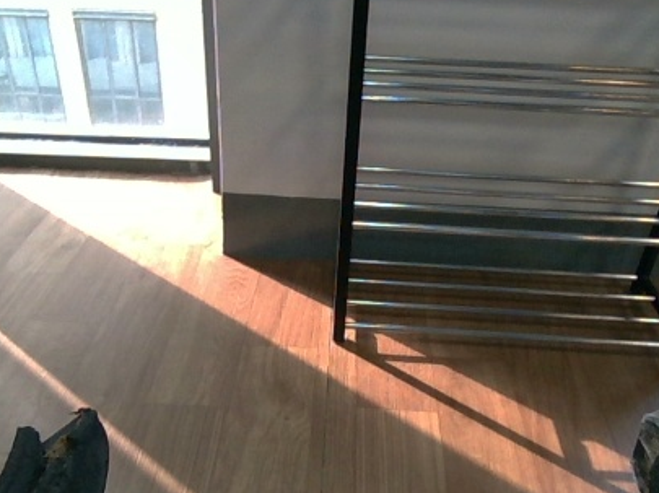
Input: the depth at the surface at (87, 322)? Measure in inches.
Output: That's 37.0 inches.
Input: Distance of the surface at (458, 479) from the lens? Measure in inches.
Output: Estimated at 28.1 inches.
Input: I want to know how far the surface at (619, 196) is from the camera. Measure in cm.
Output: Looks like 104.5 centimeters.
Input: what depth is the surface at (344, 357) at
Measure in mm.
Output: Approximately 887 millimeters.
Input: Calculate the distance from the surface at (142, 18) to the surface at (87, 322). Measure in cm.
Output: Roughly 83.7 centimeters in a straight line.
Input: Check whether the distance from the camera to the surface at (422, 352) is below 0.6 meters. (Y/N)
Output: N.
